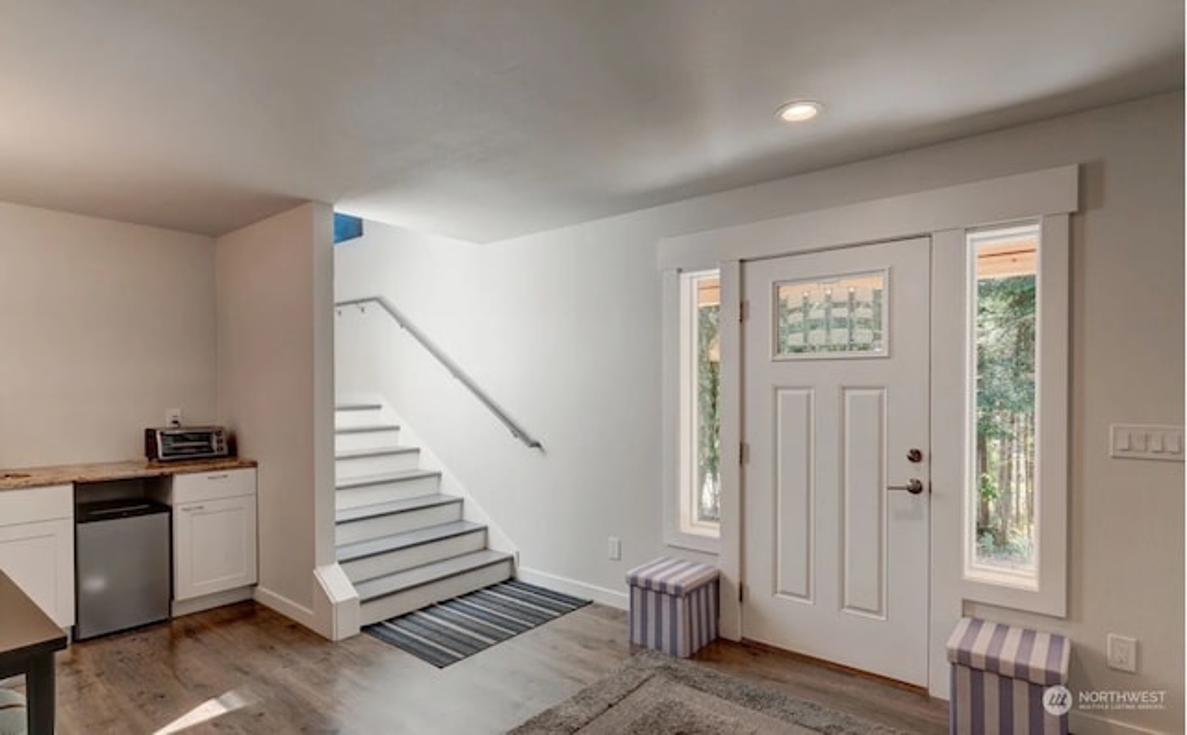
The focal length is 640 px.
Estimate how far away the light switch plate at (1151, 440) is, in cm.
226.6
